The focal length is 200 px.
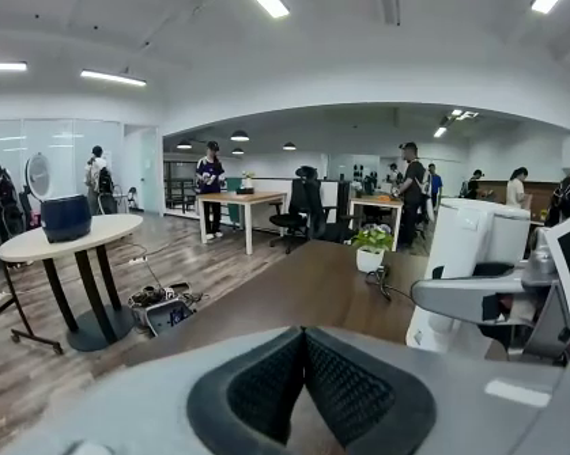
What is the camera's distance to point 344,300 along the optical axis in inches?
17.72

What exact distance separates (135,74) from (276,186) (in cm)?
445.6

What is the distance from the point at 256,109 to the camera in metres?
3.389

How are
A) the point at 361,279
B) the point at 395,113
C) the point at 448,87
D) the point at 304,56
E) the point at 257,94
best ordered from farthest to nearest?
the point at 395,113
the point at 257,94
the point at 304,56
the point at 448,87
the point at 361,279

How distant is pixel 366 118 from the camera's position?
4508 millimetres

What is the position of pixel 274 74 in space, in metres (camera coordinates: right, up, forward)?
(-0.225, 2.644, 3.073)

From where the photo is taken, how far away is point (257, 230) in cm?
384.7

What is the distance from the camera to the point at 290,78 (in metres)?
2.967

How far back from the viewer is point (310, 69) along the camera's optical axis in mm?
2783

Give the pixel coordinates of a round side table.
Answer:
[71, 247]

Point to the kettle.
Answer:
(465, 269)

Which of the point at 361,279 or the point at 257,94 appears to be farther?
the point at 257,94

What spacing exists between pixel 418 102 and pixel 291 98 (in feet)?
6.332

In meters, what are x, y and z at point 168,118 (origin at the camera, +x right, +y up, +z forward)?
(-3.008, 2.757, 4.573)

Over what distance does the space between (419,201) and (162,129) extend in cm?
607.7

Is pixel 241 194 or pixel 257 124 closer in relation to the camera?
pixel 241 194

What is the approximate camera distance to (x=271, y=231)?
3.724 metres

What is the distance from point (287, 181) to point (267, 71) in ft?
6.657

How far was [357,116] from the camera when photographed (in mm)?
4547
